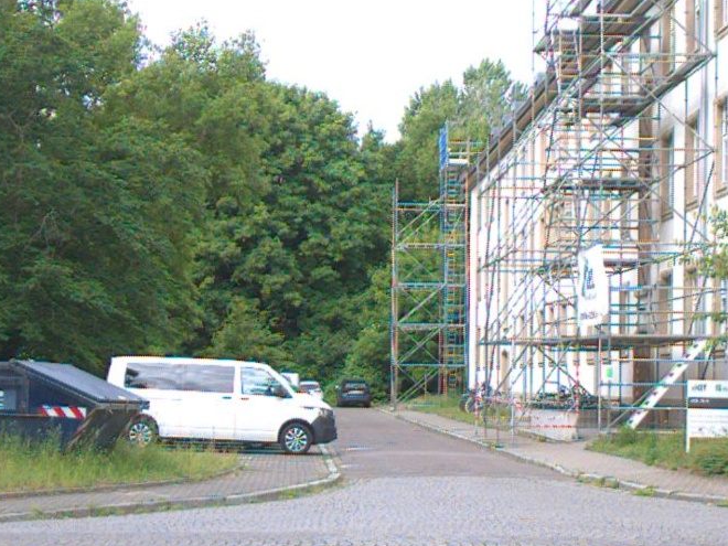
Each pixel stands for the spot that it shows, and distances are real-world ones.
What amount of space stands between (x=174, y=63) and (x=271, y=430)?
27.9 metres

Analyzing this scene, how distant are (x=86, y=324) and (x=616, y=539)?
44.1 m

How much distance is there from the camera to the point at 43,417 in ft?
83.6

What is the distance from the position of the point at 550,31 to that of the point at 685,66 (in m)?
7.10

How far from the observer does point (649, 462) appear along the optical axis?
32.2 meters

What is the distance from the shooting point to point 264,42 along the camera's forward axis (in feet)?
225

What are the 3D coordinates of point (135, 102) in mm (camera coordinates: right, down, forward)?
(-8301, -5907, 64955)

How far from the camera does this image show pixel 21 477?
23673 mm

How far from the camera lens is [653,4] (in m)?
49.5

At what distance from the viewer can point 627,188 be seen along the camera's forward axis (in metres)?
48.8

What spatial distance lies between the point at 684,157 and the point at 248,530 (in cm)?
2952

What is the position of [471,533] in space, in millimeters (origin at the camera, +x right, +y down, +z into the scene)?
(1037, 2399, 17148)

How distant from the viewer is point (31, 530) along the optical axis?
17944 mm

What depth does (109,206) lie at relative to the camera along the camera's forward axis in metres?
54.1

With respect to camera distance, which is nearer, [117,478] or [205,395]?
[117,478]

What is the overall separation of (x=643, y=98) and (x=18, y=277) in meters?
20.1

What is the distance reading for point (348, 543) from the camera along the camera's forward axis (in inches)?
625

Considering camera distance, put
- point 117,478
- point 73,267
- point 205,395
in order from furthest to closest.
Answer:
point 73,267 → point 205,395 → point 117,478

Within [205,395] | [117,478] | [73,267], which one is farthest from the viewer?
[73,267]

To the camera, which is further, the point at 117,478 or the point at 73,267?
the point at 73,267

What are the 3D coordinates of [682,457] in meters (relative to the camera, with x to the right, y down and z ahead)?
(5.52, 3.05, 30.81)

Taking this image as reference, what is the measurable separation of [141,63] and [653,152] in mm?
22312
